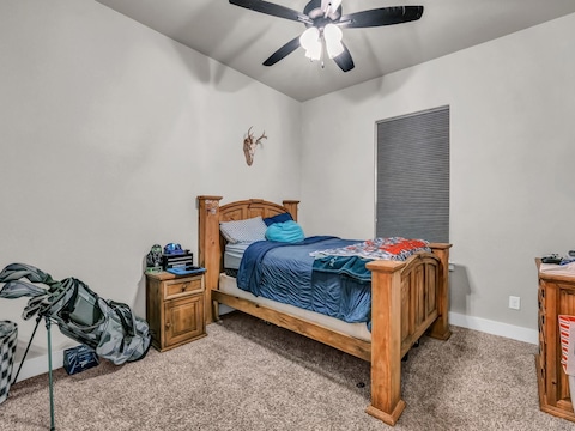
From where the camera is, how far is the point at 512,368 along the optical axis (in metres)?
2.27

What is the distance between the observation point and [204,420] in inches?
67.4

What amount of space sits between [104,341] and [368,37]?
349 cm

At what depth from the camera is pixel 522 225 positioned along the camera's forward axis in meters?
2.78

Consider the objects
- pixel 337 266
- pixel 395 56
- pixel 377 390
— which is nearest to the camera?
pixel 377 390

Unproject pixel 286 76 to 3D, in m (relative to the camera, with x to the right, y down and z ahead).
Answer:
(-0.01, -1.78, 3.72)

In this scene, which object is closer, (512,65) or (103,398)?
(103,398)

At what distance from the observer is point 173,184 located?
9.84ft

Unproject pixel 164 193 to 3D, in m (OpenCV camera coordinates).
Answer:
(-1.24, -0.22, 2.93)

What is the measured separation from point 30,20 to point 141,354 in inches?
105

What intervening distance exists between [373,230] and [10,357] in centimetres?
355

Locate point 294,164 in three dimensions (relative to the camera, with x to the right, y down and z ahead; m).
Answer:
(0.10, -0.77, 4.44)

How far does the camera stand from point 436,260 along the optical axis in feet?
8.93

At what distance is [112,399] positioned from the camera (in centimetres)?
189

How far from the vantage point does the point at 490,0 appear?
239 cm

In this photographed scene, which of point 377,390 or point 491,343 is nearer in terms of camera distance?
point 377,390

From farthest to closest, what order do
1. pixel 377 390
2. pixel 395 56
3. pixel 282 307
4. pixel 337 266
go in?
1. pixel 395 56
2. pixel 282 307
3. pixel 337 266
4. pixel 377 390

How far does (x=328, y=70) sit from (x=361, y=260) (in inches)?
101

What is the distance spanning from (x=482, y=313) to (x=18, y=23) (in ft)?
15.3

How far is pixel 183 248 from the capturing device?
3077 millimetres

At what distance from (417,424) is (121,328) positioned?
2.12 meters

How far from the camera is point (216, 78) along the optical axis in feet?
11.1
